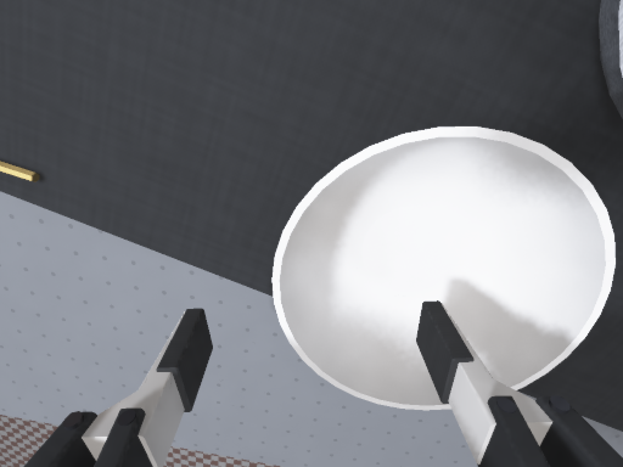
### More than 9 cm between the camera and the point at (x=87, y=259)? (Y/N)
Y

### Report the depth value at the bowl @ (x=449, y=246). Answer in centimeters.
About 15.3 cm

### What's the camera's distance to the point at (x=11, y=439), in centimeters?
About 180.4 cm

